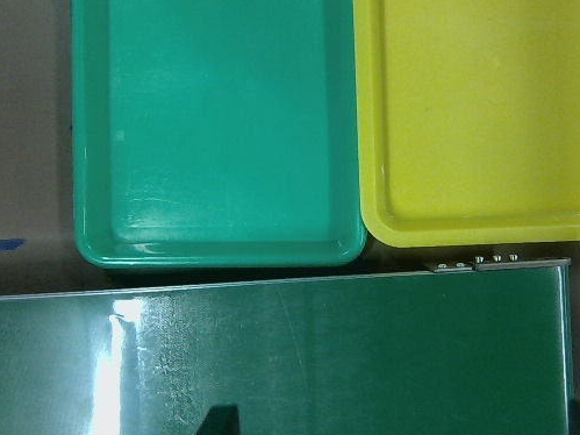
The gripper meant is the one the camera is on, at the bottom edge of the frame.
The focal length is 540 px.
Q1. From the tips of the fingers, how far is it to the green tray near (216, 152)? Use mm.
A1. From the fingertips, the distance to the green tray near (216, 152) comes to 383mm.

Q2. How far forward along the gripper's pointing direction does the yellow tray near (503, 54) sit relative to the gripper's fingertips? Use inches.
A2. The gripper's remaining advance to be level with the yellow tray near (503, 54) is 14.2in.

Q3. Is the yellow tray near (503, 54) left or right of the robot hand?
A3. In the photo, the yellow tray near (503, 54) is found to the right of the gripper.

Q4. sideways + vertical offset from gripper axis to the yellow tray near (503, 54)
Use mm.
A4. The alignment correction needed for the yellow tray near (503, 54) in the gripper frame is 121mm to the right and 181mm up.

